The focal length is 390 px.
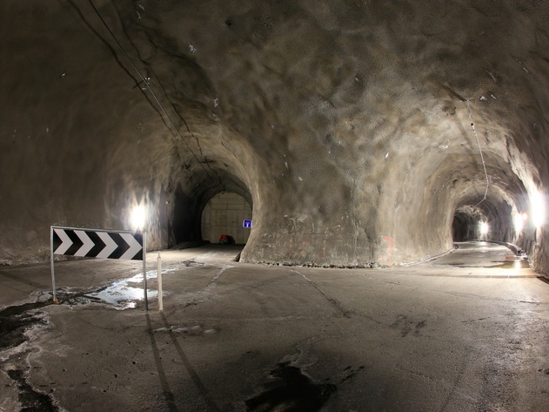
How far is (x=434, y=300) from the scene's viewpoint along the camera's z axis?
18.3ft

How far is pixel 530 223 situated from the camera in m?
13.6

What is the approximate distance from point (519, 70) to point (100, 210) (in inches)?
414

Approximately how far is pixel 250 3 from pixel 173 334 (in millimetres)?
5691

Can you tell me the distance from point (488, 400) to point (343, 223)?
6770 millimetres

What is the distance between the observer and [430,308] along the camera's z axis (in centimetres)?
509

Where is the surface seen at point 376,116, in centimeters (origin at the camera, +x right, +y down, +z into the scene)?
(220, -194, 852)

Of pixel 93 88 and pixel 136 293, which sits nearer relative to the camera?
pixel 136 293

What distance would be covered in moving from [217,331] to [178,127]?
379 inches

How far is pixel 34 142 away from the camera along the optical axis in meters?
8.90

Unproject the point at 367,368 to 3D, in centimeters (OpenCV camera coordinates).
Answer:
(73, 128, 310)

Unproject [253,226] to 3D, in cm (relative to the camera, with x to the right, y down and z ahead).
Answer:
(-61, 60, 1115)

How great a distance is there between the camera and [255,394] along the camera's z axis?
8.66ft

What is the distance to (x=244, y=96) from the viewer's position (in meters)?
9.18

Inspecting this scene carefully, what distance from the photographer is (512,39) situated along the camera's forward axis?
531 centimetres

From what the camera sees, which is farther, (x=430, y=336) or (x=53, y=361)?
(x=430, y=336)

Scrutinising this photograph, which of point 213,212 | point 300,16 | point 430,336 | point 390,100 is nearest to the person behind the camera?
point 430,336

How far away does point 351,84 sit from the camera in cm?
799

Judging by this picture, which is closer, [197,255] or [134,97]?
[134,97]

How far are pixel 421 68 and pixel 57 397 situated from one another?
7.19 m

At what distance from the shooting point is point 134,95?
399 inches

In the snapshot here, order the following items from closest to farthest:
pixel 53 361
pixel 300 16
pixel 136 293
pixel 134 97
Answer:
pixel 53 361, pixel 136 293, pixel 300 16, pixel 134 97

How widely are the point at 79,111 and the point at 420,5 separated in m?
7.87
